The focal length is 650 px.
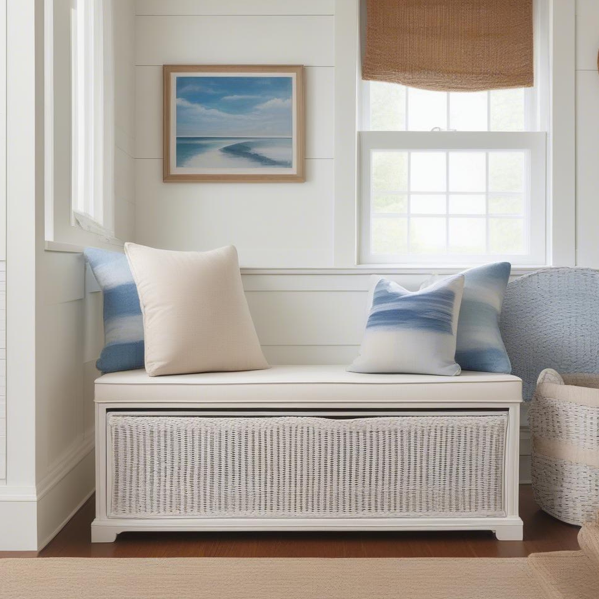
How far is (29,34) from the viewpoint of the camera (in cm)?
198

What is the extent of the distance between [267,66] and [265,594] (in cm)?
224

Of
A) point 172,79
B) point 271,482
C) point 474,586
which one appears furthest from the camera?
point 172,79

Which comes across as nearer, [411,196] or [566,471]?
[566,471]

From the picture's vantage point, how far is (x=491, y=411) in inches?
85.2

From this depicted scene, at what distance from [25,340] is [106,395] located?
30cm

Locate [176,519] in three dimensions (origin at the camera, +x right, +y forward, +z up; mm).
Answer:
(-401, 2105, -713)

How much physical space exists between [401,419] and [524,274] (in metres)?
1.09

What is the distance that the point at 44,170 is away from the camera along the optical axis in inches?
81.6

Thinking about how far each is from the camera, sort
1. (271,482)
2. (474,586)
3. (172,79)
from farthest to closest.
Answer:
1. (172,79)
2. (271,482)
3. (474,586)

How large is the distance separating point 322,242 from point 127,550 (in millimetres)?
1579

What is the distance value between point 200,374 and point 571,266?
1775 millimetres

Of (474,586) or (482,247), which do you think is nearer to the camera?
(474,586)

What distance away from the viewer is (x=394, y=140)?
3.05m

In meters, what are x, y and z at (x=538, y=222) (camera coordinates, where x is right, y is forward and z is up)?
(1.11, 3.03, 0.36)

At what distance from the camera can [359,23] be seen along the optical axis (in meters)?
3.01

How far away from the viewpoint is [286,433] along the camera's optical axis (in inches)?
83.3

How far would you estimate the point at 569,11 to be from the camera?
2947mm

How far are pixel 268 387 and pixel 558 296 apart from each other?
4.49ft

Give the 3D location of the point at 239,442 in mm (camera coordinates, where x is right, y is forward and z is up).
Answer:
(-194, 2106, -463)

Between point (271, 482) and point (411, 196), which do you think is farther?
point (411, 196)

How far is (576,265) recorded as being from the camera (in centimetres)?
296

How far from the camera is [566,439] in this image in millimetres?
2204
